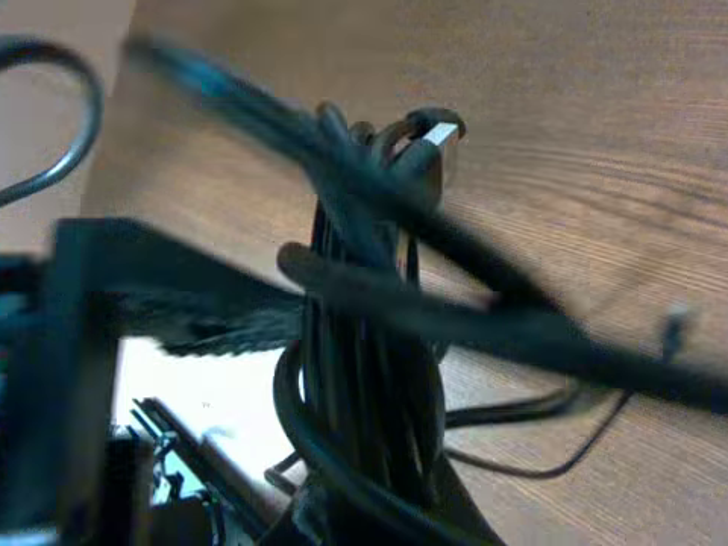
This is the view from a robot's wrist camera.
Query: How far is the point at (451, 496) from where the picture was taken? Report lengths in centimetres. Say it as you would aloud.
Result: Seven centimetres.
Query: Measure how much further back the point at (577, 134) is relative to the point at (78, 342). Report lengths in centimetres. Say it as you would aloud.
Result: Nineteen centimetres.
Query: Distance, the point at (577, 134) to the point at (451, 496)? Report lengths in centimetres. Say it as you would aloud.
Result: Twenty-nine centimetres.
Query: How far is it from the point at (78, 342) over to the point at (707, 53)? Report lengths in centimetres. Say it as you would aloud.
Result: Thirty-two centimetres.
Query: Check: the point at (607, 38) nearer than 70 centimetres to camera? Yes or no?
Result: Yes.
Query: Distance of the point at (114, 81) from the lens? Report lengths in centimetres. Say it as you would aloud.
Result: Eighty centimetres.
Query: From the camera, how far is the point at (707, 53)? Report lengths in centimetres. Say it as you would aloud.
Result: Twenty-six centimetres.
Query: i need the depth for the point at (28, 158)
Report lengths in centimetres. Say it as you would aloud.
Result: Seventy-five centimetres.
